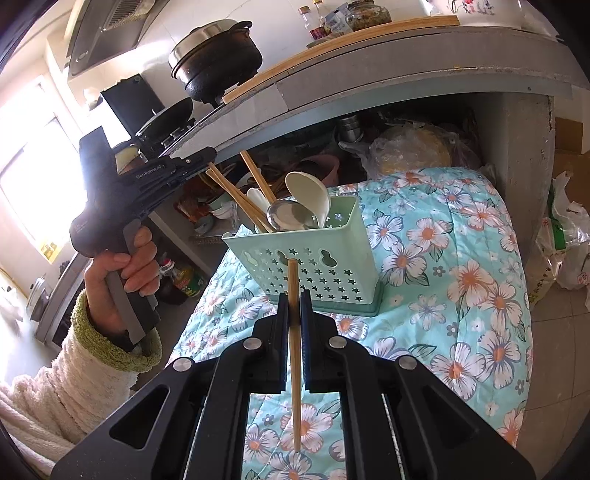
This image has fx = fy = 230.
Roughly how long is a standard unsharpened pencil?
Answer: About 19 centimetres
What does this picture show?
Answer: In a kitchen, your gripper's dark jaws are around an upright wooden stick in front of a flower-patterned cloth with a pale green basket of utensils on it, while a hand at the left grips a black device.
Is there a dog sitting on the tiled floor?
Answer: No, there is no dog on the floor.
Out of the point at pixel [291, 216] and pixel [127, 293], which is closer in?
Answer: pixel [127, 293]
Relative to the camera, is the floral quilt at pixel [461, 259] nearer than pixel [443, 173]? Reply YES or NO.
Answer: YES
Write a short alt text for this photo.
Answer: A gripper holds a wooden stick near a basket of utensils in a kitchen.
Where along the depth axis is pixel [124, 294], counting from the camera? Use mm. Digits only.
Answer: 173
